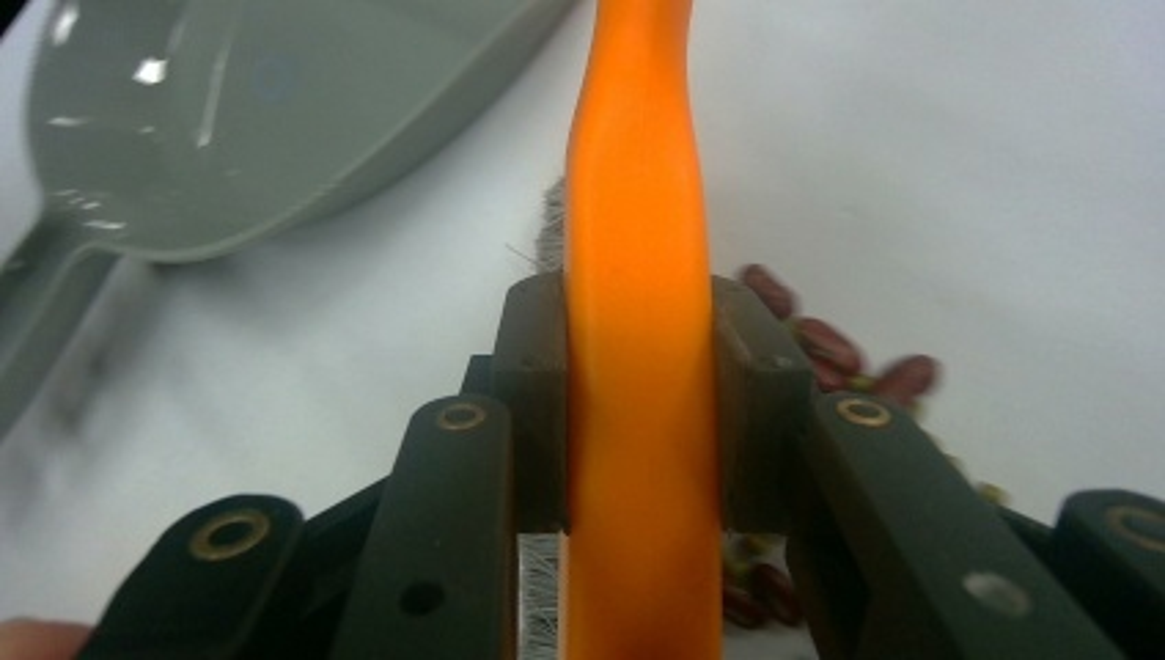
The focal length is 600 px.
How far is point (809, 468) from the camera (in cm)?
7.1
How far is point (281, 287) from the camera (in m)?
0.188
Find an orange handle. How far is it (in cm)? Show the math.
Location: (641, 576)
Edges: (570, 330), (710, 330)
Apparent size = 710 - 570 = 140 px
Real size ≈ 2.0 cm
Depth = focal length · real size / apparent size = 600 · 2.0 / 140 = 8.6 cm
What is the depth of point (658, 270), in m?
0.079
